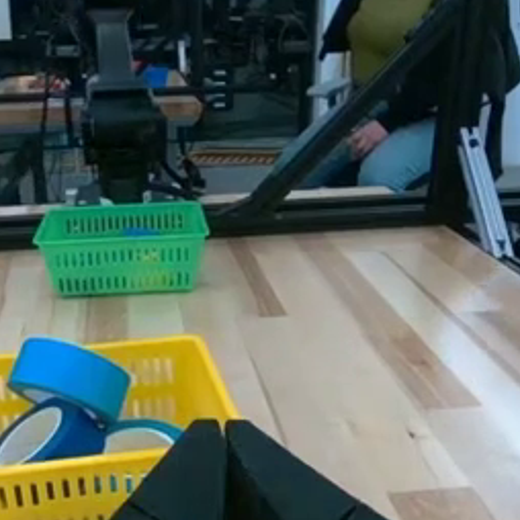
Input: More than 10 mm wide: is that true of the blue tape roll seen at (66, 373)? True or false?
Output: True.
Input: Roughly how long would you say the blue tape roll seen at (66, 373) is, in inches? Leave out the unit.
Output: 2.3
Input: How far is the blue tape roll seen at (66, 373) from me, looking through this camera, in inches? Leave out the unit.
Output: 12.8
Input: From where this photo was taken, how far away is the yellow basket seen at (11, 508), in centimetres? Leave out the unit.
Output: 29.4
